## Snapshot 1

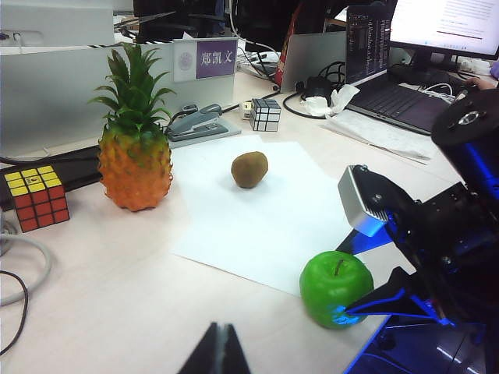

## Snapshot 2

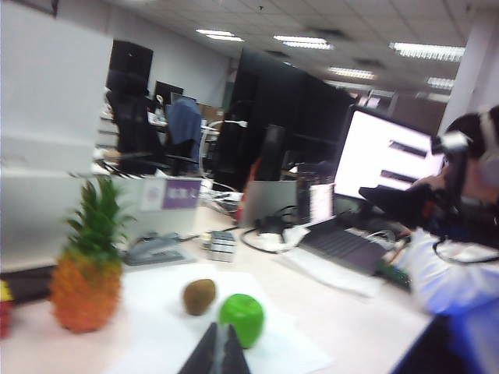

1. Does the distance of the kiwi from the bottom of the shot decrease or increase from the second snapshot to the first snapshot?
Increase.
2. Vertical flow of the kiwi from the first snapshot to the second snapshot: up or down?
Down.
